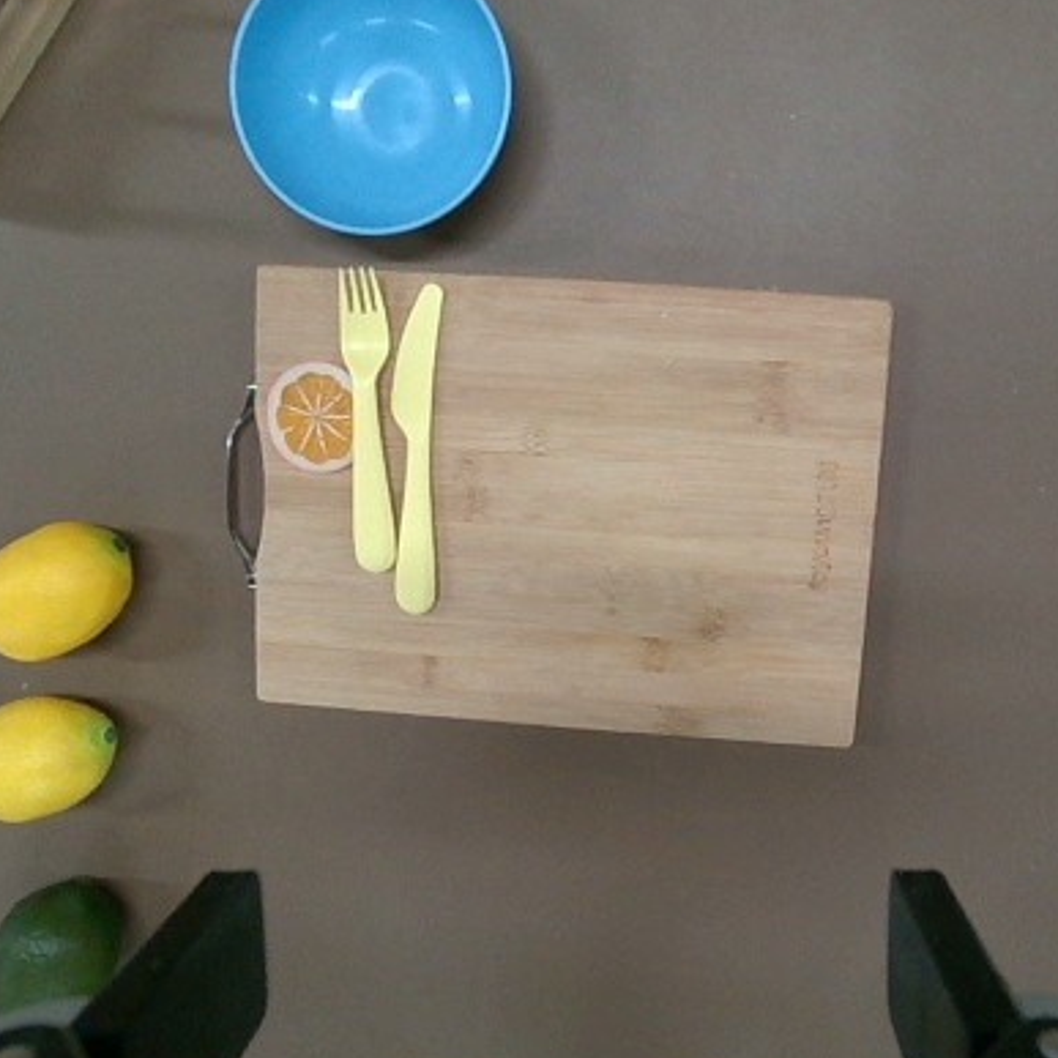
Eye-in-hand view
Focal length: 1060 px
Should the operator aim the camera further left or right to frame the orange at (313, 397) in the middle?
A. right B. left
B. left
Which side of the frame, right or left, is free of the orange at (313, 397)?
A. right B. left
A. right
